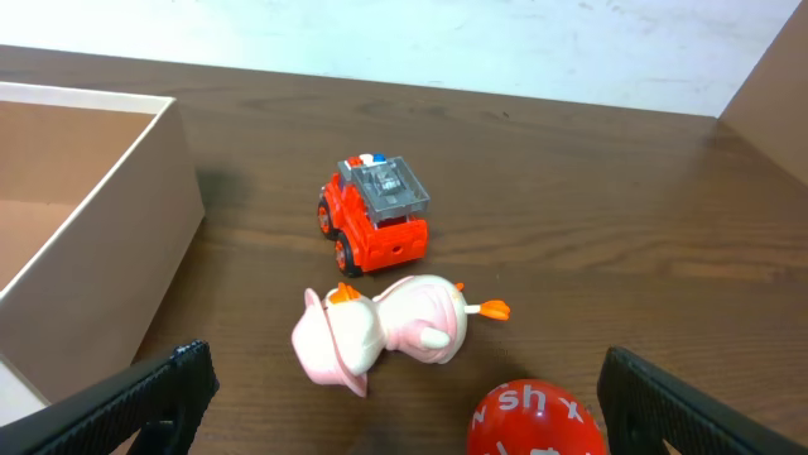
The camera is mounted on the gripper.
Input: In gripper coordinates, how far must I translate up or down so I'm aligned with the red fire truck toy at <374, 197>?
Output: The gripper should go 0.023 m down.
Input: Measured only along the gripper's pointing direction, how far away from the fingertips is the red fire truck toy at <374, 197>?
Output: 0.178 m.
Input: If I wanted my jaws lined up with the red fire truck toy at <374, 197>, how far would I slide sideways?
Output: From here, 0.018 m to the left.
